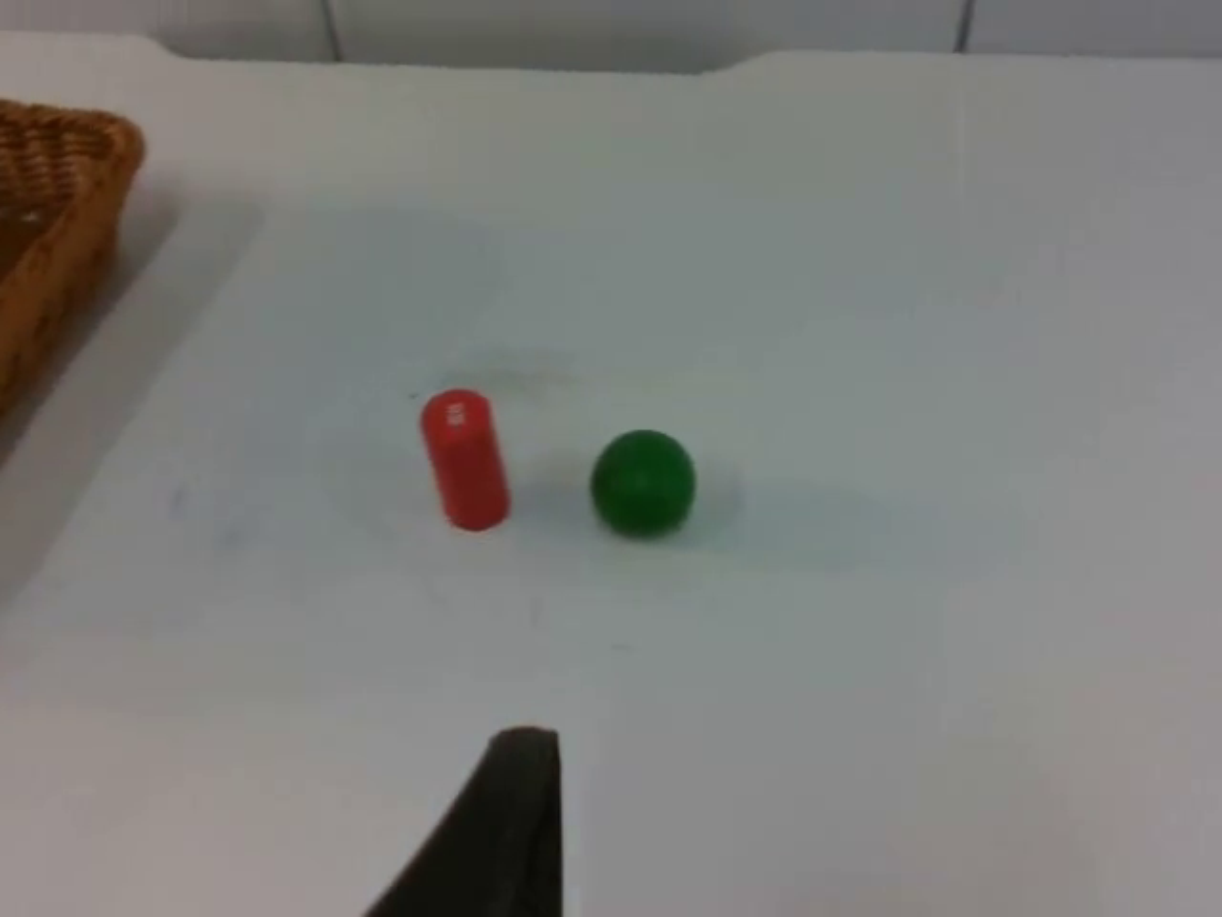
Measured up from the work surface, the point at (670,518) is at 1.7 cm.
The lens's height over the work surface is 38.4 cm.
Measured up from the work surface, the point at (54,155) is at 4.7 cm.
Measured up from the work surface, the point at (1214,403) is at 0.0 cm.
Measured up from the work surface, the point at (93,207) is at 5.9 cm.
